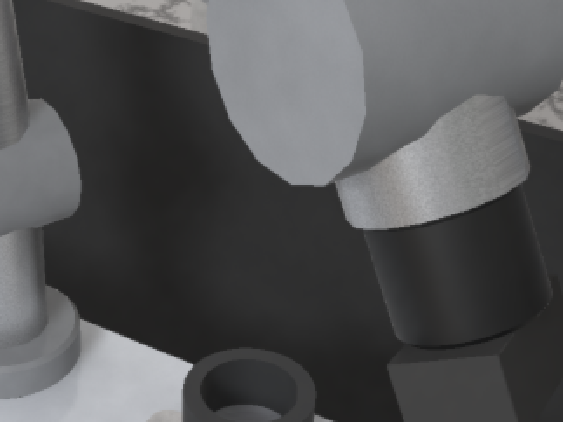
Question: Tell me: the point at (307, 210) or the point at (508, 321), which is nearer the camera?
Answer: The point at (508, 321)

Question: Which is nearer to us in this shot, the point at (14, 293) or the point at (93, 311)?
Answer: The point at (14, 293)

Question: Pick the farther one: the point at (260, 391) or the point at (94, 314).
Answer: The point at (94, 314)

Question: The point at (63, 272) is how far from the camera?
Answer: 4.9 feet

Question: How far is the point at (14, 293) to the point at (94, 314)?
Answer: 1.7 feet

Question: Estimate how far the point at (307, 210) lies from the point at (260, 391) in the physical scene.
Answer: 1.0 feet

